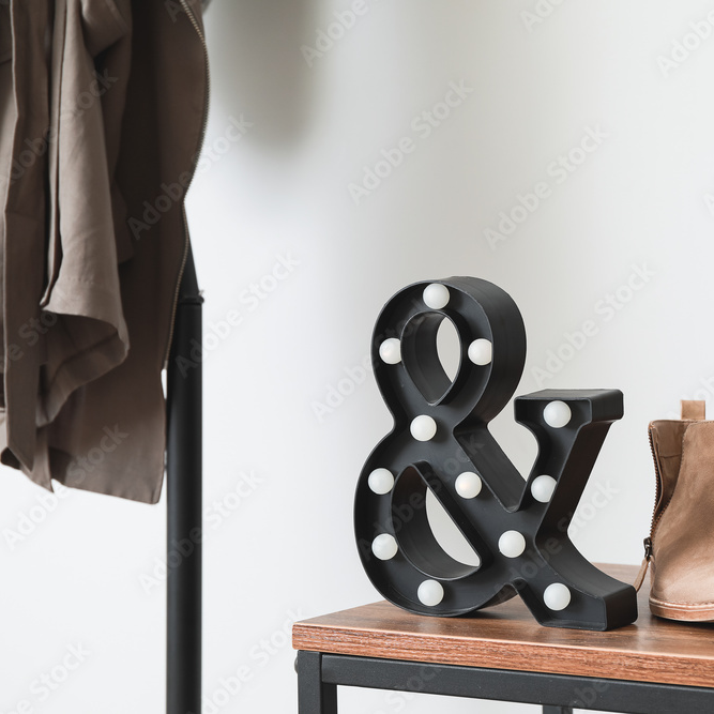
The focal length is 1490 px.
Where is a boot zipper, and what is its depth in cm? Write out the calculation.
Pixel: (654, 519)
Endpoints: (637, 590), (650, 431)
Size in the image = √((650 - 637)² + (590 - 431)²) = 160 px
Physical size ≈ 12.0 cm
Depth = focal length · physical size / size in the image = 1490 · 12.0 / 160 = 111.8 cm
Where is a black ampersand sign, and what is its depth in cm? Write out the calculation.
Pixel: (479, 467)
Endpoints: (424, 284), (543, 624)
Size in the image = √((543 - 424)² + (624 - 284)²) = 360 px
Physical size ≈ 26.0 cm
Depth = focal length · physical size / size in the image = 1490 · 26.0 / 360 = 107.6 cm
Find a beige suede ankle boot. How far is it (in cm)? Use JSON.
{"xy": [713, 528], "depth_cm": 105.7}
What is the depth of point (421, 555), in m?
1.111
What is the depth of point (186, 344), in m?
1.492
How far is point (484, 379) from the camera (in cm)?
106.8
